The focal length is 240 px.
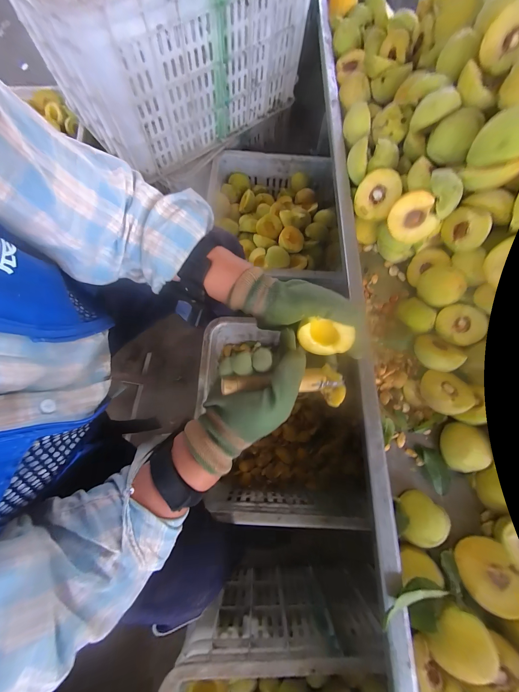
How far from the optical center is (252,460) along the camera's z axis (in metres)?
0.542

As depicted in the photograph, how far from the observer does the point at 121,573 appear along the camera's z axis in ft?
0.666

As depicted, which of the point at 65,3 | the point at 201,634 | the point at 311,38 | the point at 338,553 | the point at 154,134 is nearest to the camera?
the point at 65,3

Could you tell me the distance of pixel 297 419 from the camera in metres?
0.547

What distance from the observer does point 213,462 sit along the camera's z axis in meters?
0.224

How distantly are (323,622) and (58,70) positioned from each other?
112.9cm

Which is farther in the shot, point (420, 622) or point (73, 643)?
point (420, 622)

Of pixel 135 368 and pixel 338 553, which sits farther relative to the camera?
pixel 135 368

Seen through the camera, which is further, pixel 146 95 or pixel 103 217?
pixel 146 95

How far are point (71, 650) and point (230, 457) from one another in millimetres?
167

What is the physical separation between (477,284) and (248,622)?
664 mm

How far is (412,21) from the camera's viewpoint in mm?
384

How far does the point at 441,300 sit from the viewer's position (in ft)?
1.134

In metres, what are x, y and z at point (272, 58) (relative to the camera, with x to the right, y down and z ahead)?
(0.030, -0.657, 0.559)

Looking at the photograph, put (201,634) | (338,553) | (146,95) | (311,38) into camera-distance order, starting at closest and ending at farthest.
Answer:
1. (201,634)
2. (146,95)
3. (338,553)
4. (311,38)

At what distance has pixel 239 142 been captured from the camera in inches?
26.29

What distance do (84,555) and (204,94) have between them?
77.2cm

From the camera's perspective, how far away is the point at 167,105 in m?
0.485

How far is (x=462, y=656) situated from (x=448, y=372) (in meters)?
0.282

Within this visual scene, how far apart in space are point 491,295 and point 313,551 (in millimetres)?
677

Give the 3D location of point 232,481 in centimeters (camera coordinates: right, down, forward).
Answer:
(-6.0, 29.5, 53.5)

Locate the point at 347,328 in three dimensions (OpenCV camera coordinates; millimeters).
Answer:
(97, -20, 269)

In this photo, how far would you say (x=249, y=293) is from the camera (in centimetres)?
27.0
